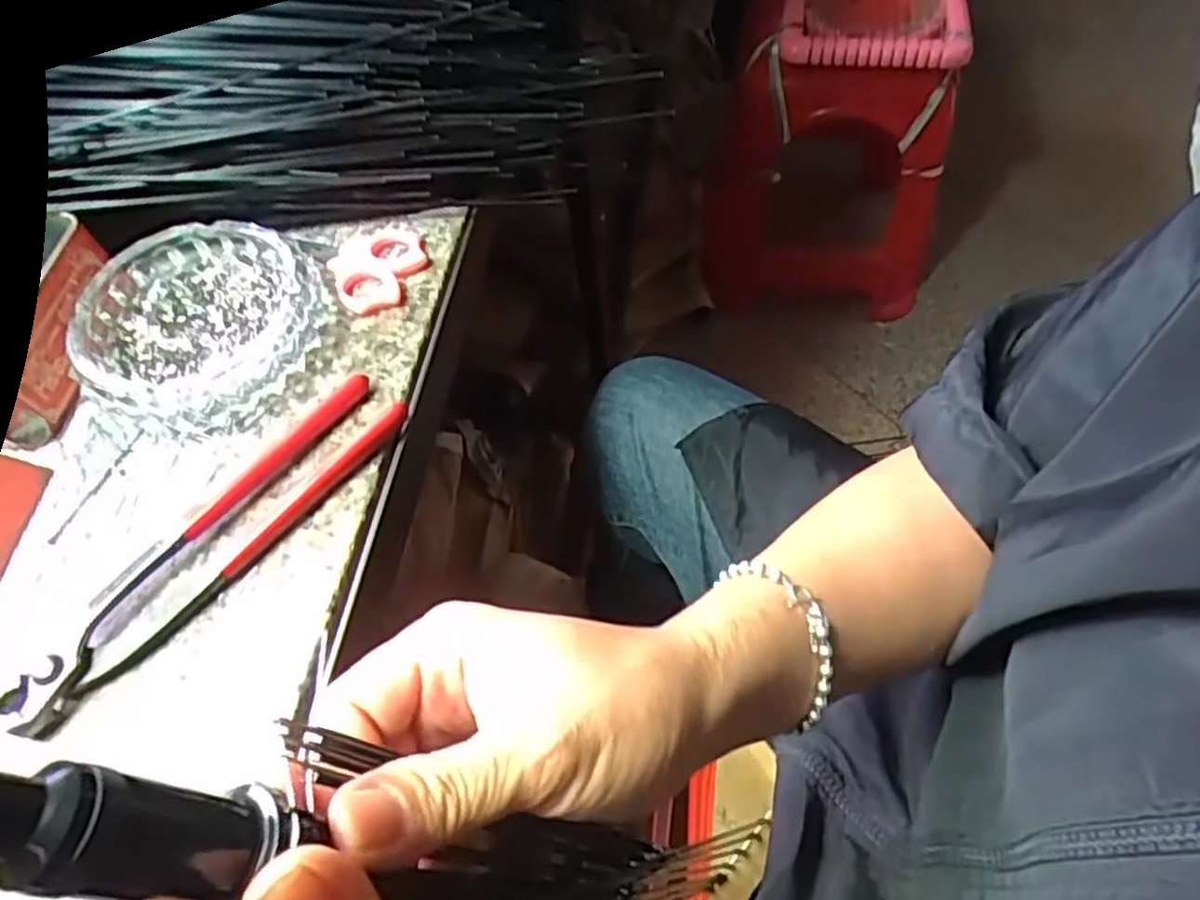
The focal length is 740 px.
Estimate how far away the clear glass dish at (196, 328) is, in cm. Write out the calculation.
Endpoints: (69, 321), (326, 321)
Real size ~ 13.3 cm
Size in the image = 326 - 69 = 257 px
Distance from the camera = focal length * real size / size in the image = 740 * 13.3 / 257 = 38.3 cm
